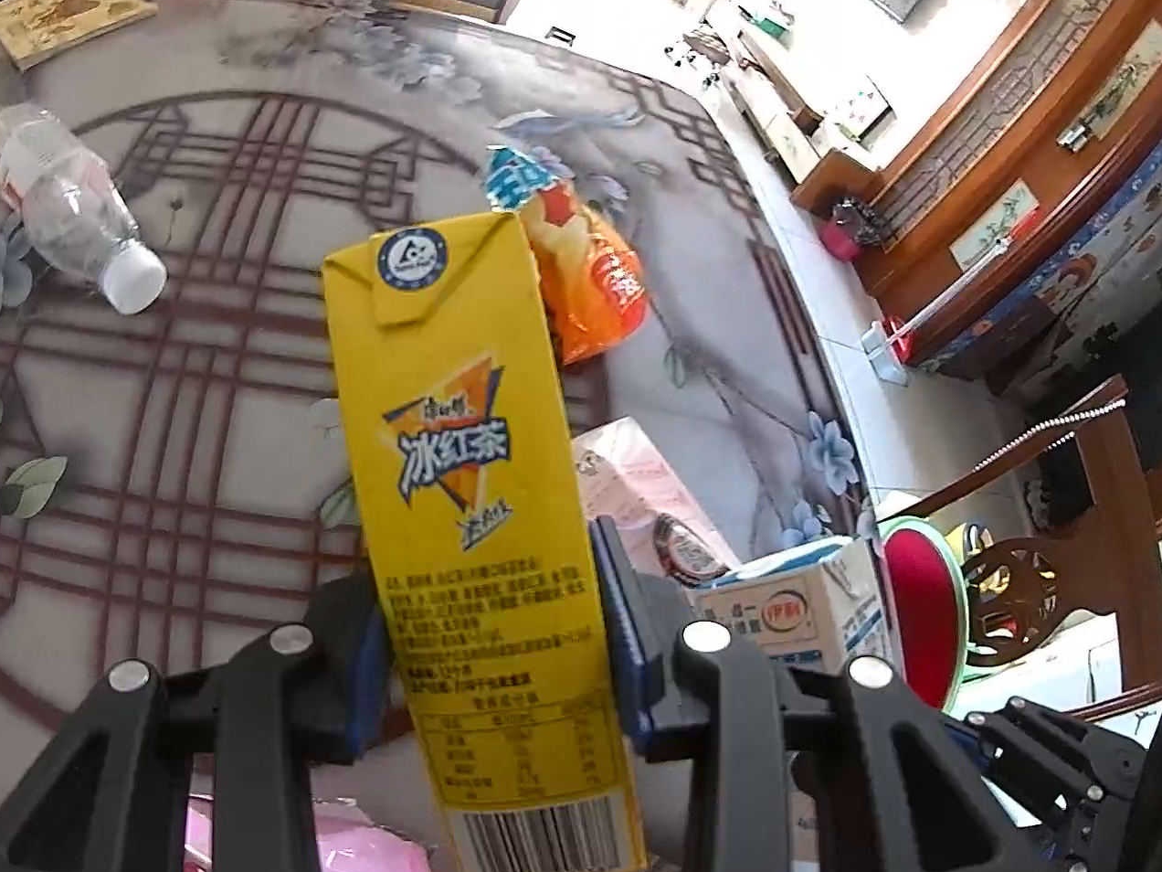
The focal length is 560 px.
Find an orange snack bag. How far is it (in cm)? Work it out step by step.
Pixel: (589, 264)
Endpoints: (530, 155), (617, 346)
Span in the image = √((617 − 530)² + (346 − 155)²) = 210 px
Real span ≈ 11.7 cm
Distance = focal length × real span ÷ span in the image = 560 × 11.7 ÷ 210 = 31.2 cm
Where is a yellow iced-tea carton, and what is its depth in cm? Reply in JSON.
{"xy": [469, 473], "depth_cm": 8.6}
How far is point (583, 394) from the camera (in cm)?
31.1
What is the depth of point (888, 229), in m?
2.103
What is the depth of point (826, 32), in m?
2.480
